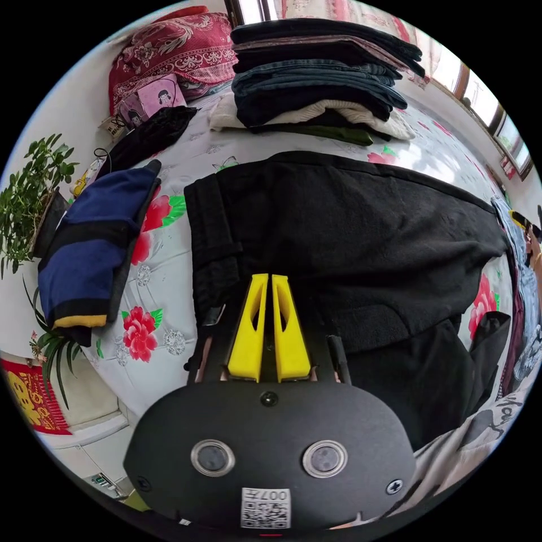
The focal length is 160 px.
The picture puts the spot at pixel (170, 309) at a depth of 18.9 cm.
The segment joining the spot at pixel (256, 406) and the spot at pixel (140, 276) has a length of 26.6 cm.
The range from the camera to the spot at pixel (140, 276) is 20.4 cm.
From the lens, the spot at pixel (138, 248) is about 21.6 cm away.
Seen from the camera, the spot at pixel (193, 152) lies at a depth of 27.2 cm.
